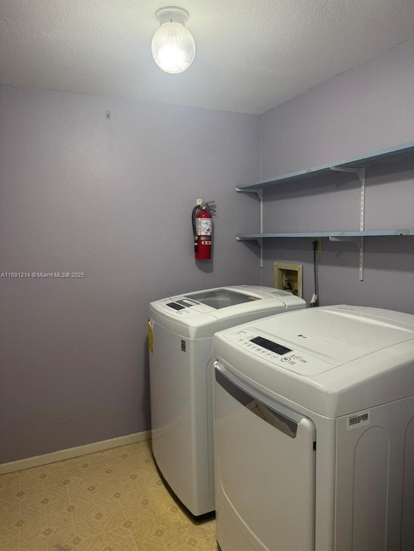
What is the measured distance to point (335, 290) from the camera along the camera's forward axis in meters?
2.24

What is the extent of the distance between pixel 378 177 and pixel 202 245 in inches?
45.3

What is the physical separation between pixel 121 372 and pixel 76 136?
155 cm

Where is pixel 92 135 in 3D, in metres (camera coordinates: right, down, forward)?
(-0.72, -0.87, 2.36)

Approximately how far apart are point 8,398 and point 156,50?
210cm

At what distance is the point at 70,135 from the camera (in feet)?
7.59

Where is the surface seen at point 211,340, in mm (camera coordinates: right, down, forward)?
(20, 307, 1792)

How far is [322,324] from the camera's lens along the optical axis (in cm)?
154

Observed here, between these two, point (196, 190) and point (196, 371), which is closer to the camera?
point (196, 371)

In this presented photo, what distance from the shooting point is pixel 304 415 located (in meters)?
1.07

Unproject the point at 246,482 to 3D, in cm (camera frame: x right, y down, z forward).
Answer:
(15, 76, 138)

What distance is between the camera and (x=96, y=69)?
2004mm

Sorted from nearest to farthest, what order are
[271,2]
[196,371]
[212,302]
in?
[271,2] < [196,371] < [212,302]

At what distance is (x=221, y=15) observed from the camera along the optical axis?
60.5 inches

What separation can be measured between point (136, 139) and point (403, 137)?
5.15 feet

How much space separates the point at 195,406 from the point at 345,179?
1470 millimetres

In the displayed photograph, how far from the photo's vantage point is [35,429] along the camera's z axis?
7.79 ft

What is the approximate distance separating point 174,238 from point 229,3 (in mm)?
1447

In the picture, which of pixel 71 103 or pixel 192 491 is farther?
pixel 71 103

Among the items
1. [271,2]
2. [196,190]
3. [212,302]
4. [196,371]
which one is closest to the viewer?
[271,2]

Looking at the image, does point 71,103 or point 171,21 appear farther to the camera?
point 71,103

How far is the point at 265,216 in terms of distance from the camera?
2877mm

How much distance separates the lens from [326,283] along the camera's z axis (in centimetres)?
231
